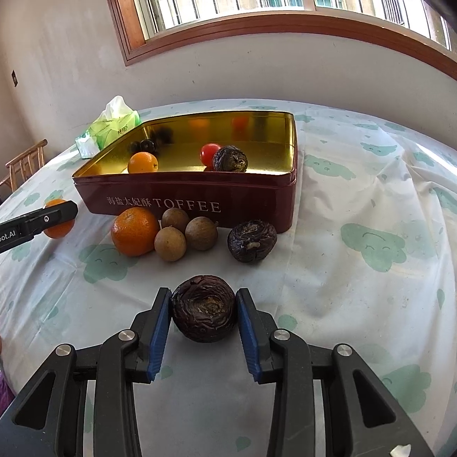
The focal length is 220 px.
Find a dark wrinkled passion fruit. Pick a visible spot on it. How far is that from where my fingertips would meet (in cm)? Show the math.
Where the fingertips would meet: at (205, 298), depth: about 12.9 cm
Dark wrinkled passion fruit: at (204, 312), depth: about 10.5 cm
Ahead = object depth - fingertip depth = 10.5 - 12.9 = -2.4 cm
Right of the fingertips: about -0.1 cm
Down from the fingertips: about 0.0 cm
Straight-line distance = sqrt(ahead^2 + right^2 + down^2) = sqrt((-2.4)^2 + (-0.1)^2 + 0.0^2) = 2.4 cm
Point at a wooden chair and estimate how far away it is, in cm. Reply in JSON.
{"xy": [25, 162], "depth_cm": 93.3}
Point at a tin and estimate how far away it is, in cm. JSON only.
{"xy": [191, 200], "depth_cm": 16.8}
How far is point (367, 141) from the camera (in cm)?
25.6
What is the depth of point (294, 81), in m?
0.48
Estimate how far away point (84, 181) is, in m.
0.20
